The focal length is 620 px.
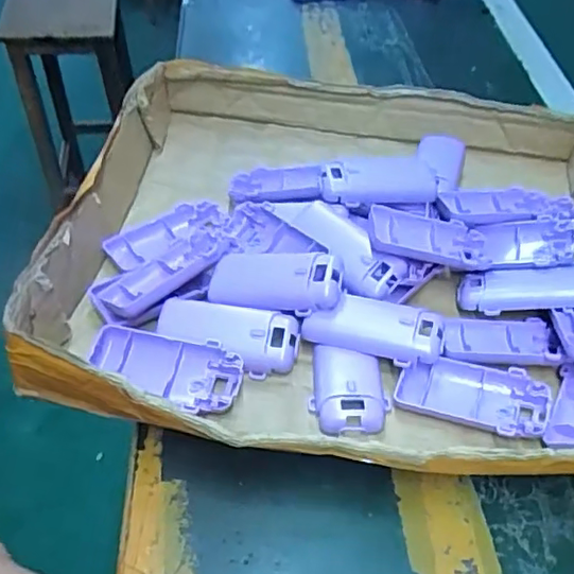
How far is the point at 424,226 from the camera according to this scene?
18.64 inches

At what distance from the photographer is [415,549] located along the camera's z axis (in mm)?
334

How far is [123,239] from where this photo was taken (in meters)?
0.504

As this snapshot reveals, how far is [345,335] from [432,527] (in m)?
0.134

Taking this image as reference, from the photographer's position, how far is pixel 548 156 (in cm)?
58.1

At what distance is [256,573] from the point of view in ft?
1.069

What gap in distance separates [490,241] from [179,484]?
0.975 ft

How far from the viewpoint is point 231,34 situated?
0.811m

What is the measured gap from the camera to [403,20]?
845mm

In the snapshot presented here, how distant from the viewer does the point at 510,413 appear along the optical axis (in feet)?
1.235

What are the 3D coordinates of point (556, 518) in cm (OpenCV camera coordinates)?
(16.1, 13.8, 34.4)

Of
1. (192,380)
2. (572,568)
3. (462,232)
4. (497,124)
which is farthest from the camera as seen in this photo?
(497,124)

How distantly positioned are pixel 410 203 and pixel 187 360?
221mm

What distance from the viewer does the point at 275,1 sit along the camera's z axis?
2.913 ft

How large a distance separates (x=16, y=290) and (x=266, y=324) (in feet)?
0.495

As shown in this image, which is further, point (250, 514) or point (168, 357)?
point (168, 357)

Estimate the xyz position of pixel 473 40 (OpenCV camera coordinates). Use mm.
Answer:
(241, -310, 795)

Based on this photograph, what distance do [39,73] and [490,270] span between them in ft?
4.403

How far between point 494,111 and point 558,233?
0.169 m

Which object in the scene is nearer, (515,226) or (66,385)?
(66,385)

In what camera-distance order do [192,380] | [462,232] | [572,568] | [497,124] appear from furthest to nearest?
[497,124], [462,232], [192,380], [572,568]

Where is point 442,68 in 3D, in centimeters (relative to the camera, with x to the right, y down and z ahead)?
(19.9, -27.1, 78.5)

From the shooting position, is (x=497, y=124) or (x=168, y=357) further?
(x=497, y=124)
